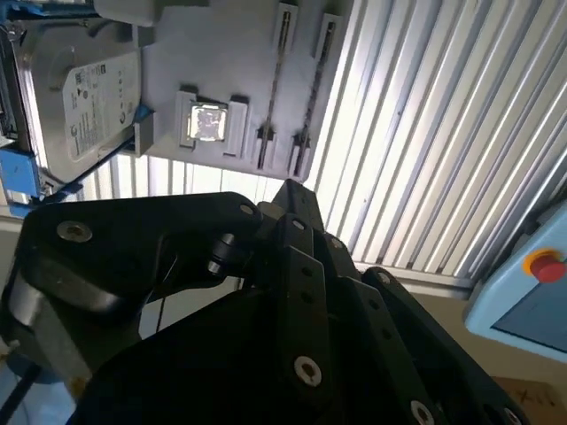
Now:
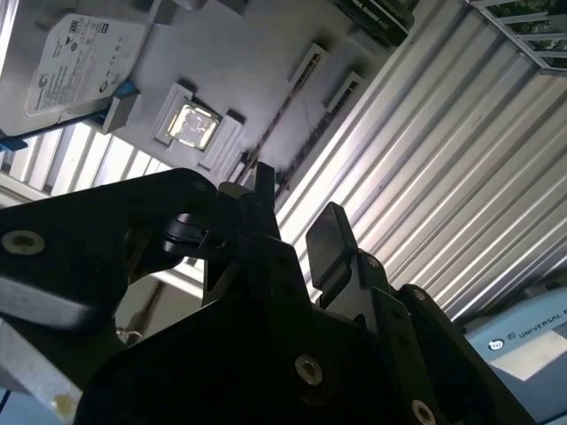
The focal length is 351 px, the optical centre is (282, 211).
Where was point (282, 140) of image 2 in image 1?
[288, 104]
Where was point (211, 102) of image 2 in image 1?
[214, 95]
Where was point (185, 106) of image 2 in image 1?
[194, 108]
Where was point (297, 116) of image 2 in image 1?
[293, 77]
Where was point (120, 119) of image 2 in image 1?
[147, 139]
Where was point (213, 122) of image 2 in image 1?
[222, 112]
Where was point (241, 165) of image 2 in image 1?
[259, 140]
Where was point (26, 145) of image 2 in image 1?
[82, 186]
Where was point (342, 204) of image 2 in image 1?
[366, 143]
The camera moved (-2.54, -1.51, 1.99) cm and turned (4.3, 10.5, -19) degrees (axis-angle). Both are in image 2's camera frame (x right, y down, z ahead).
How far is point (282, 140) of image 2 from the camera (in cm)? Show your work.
In image 1: (288, 104)
Lens distortion: small
Without the rotation = (288, 104) rotated by (-4.3, -10.5, 19) degrees = (255, 128)
Disparity in x = 255 − 282 = -27 px
Pixels from centre = 255 − 282 = -27 px
Depth = (focal length × move right − pixels from centre × move ahead) ÷ disparity = (351 × (-2.54) − (-27) × 1.99) ÷ (-27) = (-891.54 − (-53.73)) ÷ (-27) = -837.81 ÷ (-27) = 31.0 cm
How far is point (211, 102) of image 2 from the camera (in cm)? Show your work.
In image 1: (214, 95)
Lens distortion: small
Without the rotation = (214, 95) rotated by (-4.3, -10.5, 19) degrees = (187, 92)
Disparity in x = 187 − 211 = -24 px
Pixels from centre = 187 − 282 = -95 px
Depth = (focal length × move right − pixels from centre × move ahead) ÷ disparity = (351 × (-2.54) − (-95) × 1.99) ÷ (-24) = (-891.54 − (-189.05)) ÷ (-24) = -702.49 ÷ (-24) = 29.3 cm
